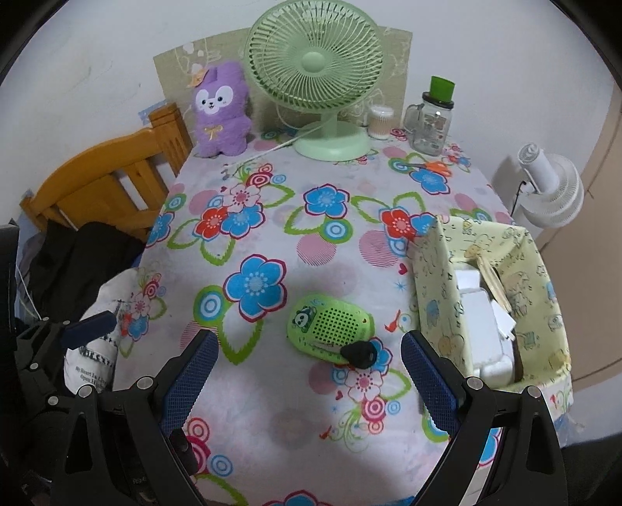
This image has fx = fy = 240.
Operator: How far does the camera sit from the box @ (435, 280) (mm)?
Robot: It's roughly 222 mm from the lens.
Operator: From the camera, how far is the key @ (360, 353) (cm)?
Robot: I'd estimate 24.2 cm.
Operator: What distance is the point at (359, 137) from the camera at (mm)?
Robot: 468 mm, roughly.
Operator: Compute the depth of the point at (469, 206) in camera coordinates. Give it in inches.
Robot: Roughly 14.7 in.
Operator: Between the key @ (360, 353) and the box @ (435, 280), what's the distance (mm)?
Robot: It comes to 111 mm.
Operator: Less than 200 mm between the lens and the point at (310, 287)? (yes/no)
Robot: no
